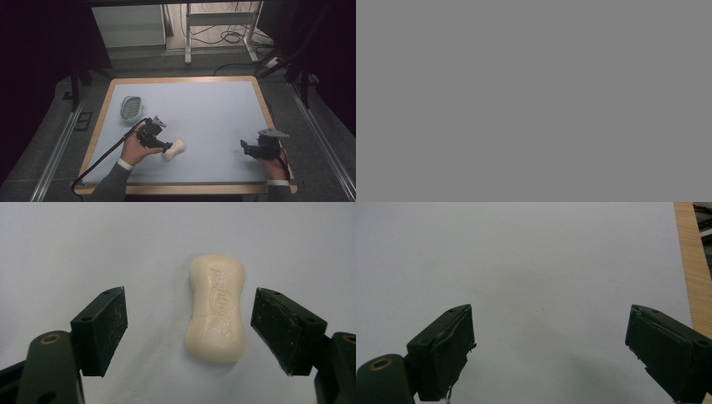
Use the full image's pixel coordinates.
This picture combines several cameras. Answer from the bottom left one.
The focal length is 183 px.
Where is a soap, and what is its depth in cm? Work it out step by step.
Location: (216, 306)
Edges: (215, 255), (215, 361)
Apparent size = 361 - 255 = 106 px
Physical size ≈ 8.8 cm
Depth = focal length · physical size / apparent size = 183 · 8.8 / 106 = 15.2 cm
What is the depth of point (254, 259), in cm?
19.3
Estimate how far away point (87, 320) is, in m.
0.07
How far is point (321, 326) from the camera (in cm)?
7.0
